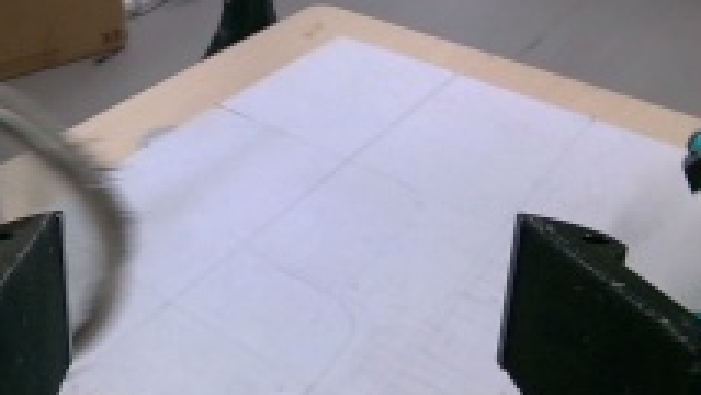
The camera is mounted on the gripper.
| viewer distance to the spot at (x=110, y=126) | 58.4 centimetres |
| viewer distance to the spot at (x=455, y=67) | 74.4 centimetres |
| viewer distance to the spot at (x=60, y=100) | 184.9 centimetres |
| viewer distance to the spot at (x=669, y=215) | 55.4 centimetres |
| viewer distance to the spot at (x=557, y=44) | 241.8 centimetres |
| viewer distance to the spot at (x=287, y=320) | 41.4 centimetres |
